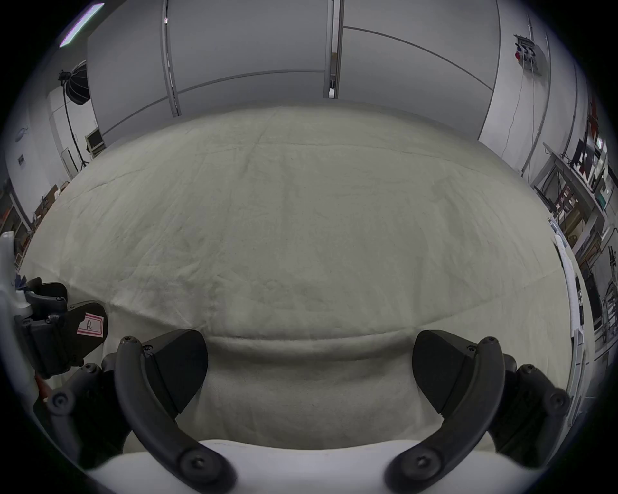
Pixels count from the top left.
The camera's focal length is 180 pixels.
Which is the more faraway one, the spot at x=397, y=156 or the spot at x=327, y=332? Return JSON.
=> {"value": "spot at x=397, y=156"}
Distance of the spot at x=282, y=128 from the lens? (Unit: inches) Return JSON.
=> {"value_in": 9}
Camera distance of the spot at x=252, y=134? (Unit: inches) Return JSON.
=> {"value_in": 9}
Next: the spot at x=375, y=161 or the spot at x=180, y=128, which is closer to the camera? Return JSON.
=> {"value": "spot at x=375, y=161"}
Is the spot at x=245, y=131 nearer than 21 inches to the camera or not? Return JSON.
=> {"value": true}
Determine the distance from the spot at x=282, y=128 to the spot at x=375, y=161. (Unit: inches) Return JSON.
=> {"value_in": 6}
